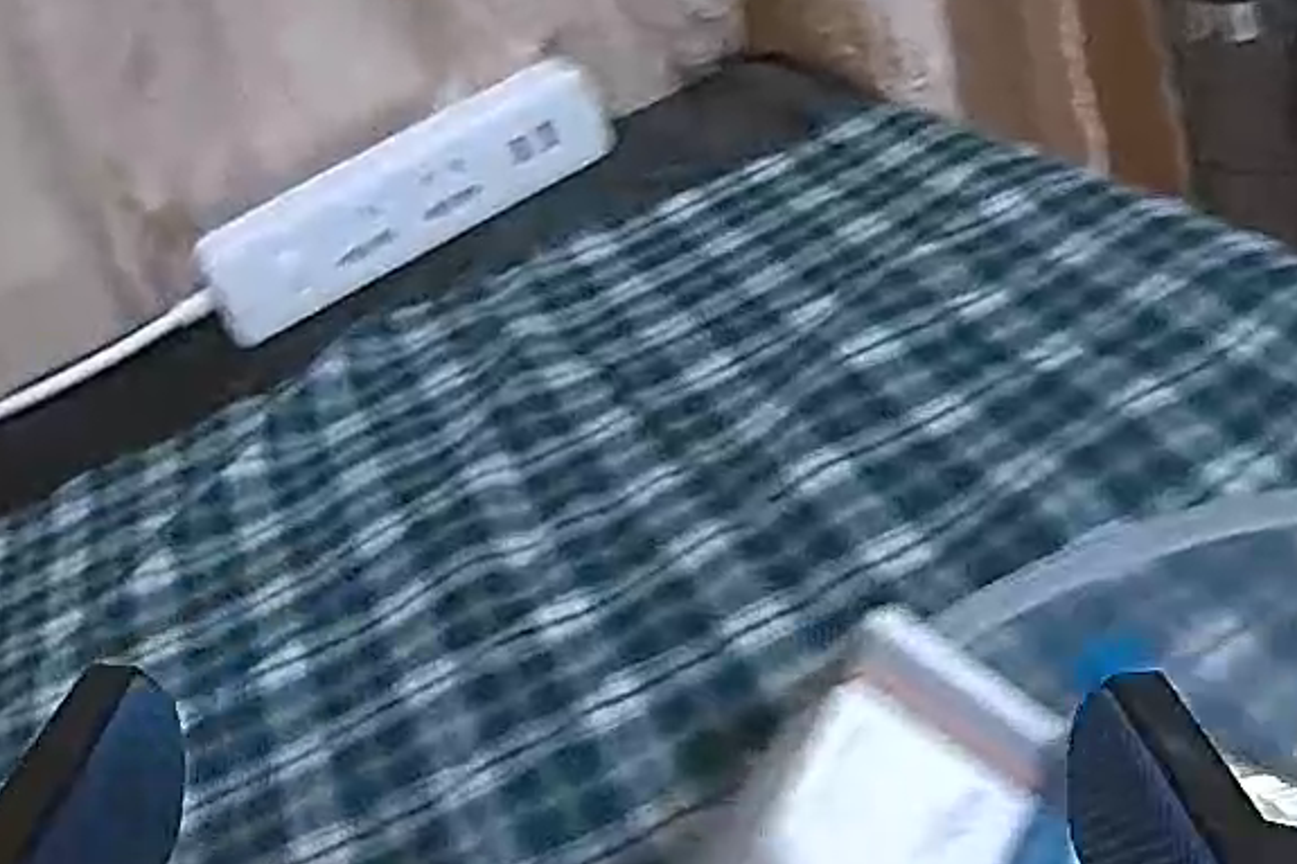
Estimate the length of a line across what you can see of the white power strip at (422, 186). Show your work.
Actual span ≈ 19.0 cm
Endpoints: (212, 300), (597, 92)
Span in the image = √((597 - 212)² + (300 - 92)²) = 438 px
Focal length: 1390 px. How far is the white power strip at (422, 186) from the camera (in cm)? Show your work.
Distance from the camera = focal length · actual span / span in the image = 1390 · 19.0 / 438 = 60.3 cm
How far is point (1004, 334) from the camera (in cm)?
38.9
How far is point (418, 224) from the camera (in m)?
0.59
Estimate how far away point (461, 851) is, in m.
0.28
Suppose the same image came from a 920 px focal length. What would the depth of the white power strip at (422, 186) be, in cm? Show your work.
Distance from the camera = focal length · actual span / span in the image = 920 · 19.0 / 438 = 39.9 cm
